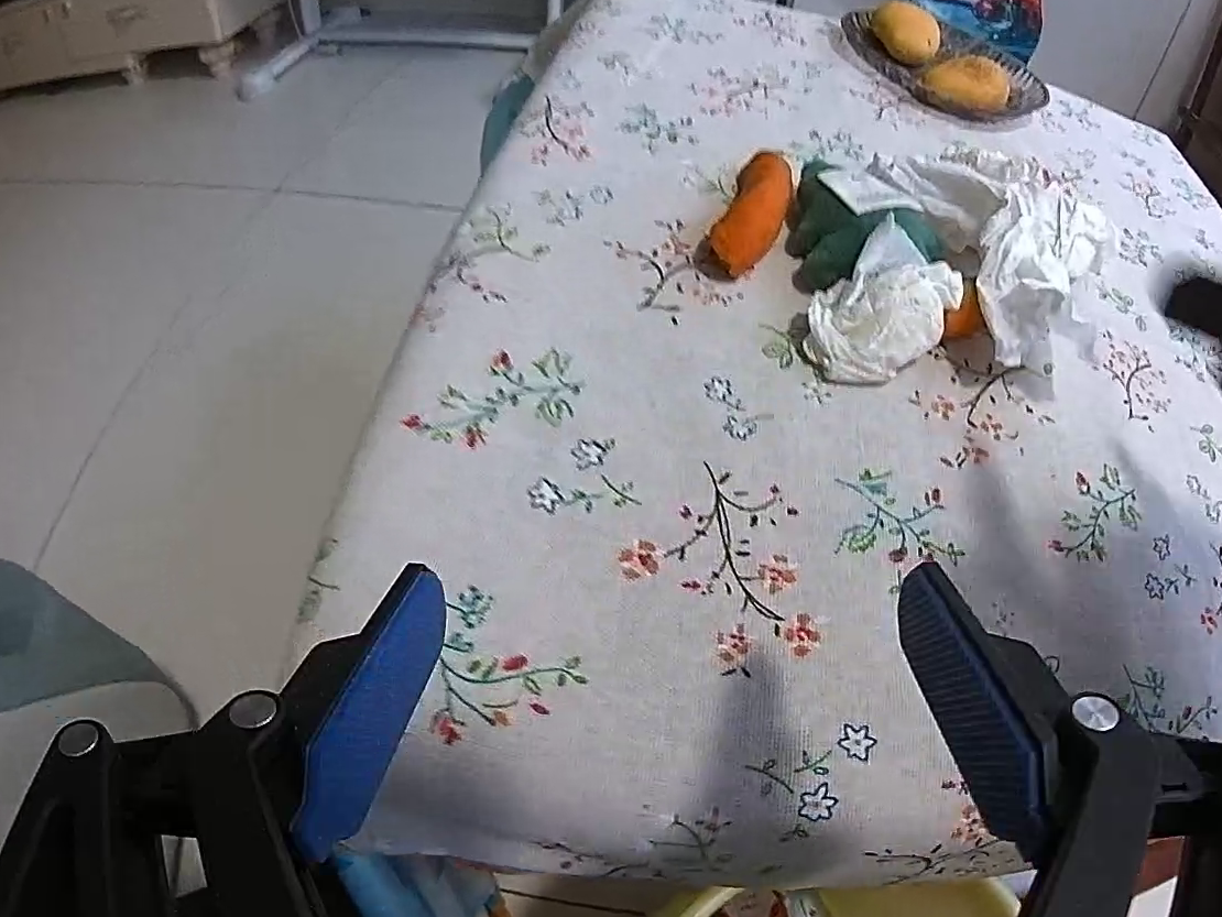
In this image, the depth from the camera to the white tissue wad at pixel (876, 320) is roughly 21 centimeters.
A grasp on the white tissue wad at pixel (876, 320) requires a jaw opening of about 4 centimeters.
